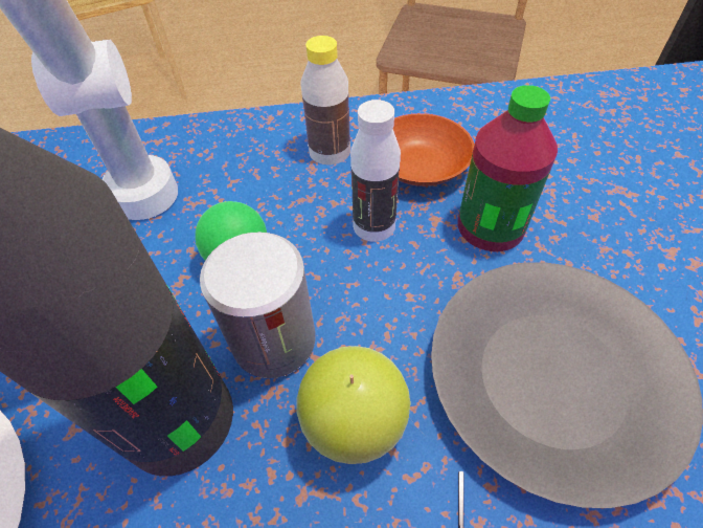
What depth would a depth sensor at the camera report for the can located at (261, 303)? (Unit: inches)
I'd say 13.1 inches.
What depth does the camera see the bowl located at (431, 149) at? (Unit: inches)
I'd say 22.7 inches.
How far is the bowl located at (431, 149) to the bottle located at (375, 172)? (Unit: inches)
About 7.0 inches apart.
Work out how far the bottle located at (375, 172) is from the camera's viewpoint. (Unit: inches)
16.8 inches from the camera.
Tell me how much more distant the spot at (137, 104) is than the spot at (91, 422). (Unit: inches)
Something like 76.7 inches.
